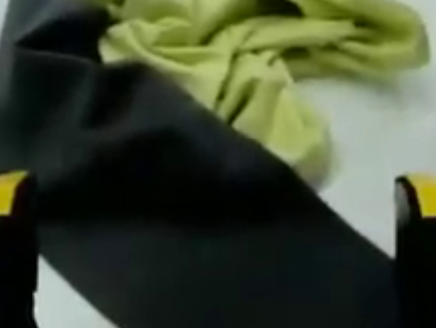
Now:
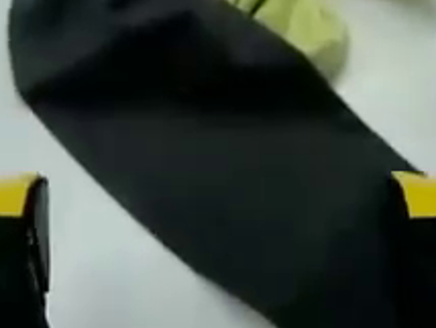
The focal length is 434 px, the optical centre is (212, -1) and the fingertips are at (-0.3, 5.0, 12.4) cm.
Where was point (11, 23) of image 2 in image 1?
out of view
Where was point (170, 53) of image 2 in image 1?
[152, 171]
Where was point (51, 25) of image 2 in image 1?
[25, 131]
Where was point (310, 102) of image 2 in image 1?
[297, 211]
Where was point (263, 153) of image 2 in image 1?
[251, 265]
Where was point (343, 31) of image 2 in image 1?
[324, 133]
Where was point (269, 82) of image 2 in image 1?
[254, 193]
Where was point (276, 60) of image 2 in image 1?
[259, 171]
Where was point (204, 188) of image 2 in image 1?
[192, 301]
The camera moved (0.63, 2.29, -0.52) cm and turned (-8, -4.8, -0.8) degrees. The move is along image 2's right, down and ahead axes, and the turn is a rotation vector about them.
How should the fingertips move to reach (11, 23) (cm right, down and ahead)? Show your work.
Match in image 1: out of view, so can't triangulate
Depth ≈ 22.0 cm
Right of the camera ≈ -11.1 cm
Down from the camera ≈ 1.3 cm
From the fingertips = (right, down, depth) − fingertips = (-11.1, 1.3, 22.0) − (-0.3, 5.0, 12.4) = (-10.8, -3.7, 9.6) cm
If I closed now, would that point be between the fingertips? no
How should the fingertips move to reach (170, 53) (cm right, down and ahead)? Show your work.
Match in image 1: (152, 171)
Lens distortion: too large to triangulate
Depth ≈ 18.5 cm
Right of the camera = (x − centre x) × depth ÷ focal length = (170 − 212) × 18.5 ÷ 434 = -1.8 cm
Down from the camera = (y − centre y) × depth ÷ focal length = (53 − (-1)) × 18.5 ÷ 434 = 2.3 cm
From the fingertips = (right, down, depth) − fingertips = (-1.8, 2.3, 18.5) − (-0.3, 5.0, 12.4) = (-1.5, -2.7, 6.1) cm
If I closed now, would that point be between the fingertips? no
